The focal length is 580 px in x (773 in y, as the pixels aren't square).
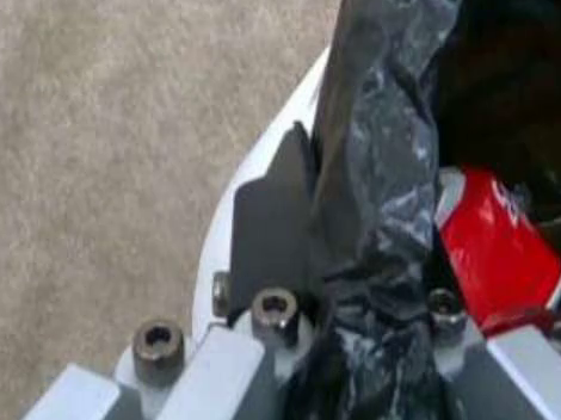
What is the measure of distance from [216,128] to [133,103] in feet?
0.245

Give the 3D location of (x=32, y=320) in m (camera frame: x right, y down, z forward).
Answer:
(-0.176, 0.058, 0.413)

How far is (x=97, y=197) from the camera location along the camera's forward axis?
46.0 centimetres

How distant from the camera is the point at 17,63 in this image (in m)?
0.474

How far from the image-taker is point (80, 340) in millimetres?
420

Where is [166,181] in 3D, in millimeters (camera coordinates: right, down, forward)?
(-96, -18, 487)

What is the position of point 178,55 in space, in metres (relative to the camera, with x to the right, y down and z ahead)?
(-0.095, -0.108, 0.534)

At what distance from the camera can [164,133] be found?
0.502m

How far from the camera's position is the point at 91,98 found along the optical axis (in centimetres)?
48.7

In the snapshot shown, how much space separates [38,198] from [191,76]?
0.526 ft

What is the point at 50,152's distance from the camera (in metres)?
0.459

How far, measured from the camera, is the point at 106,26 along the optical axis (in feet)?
1.693

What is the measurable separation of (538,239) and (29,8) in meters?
0.432

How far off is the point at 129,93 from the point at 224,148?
9.0 cm

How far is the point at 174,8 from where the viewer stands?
54.9 centimetres

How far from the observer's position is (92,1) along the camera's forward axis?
20.44 inches
